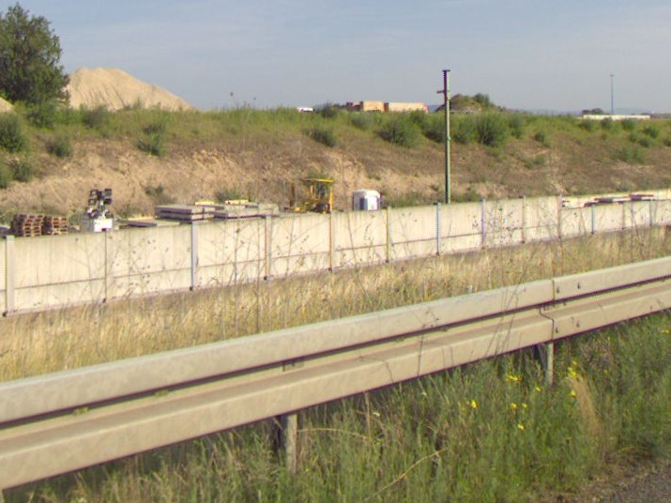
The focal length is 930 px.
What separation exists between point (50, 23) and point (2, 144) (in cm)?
2614

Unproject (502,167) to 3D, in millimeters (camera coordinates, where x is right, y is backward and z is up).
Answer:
(13255, -78883, 6676)

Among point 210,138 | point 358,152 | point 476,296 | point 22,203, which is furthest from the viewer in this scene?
point 358,152

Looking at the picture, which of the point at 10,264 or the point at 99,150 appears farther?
the point at 99,150

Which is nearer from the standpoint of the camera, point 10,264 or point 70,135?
point 10,264

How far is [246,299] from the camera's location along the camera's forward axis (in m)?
23.1

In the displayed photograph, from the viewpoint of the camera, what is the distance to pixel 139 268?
2075 centimetres

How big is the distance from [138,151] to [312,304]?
3702 centimetres

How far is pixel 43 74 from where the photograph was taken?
7388 cm

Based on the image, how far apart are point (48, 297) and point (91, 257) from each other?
4.31ft

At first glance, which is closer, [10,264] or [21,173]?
[10,264]

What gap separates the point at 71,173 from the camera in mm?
51780

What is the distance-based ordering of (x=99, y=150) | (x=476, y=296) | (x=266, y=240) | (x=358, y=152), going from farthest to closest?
(x=358, y=152) → (x=99, y=150) → (x=266, y=240) → (x=476, y=296)

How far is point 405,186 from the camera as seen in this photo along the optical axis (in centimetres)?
6850

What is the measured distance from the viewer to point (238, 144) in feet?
209

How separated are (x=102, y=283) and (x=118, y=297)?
0.52 metres

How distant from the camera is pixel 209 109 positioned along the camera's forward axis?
2678 inches

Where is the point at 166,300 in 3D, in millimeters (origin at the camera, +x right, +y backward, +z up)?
(-3860, -21199, -1104)

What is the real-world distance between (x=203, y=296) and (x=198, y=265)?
715 millimetres

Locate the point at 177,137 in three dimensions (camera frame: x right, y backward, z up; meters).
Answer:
(-10.57, -61.25, 7.23)

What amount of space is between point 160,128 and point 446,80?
19141 millimetres

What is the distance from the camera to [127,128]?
59413mm

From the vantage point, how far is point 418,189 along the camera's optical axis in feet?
225
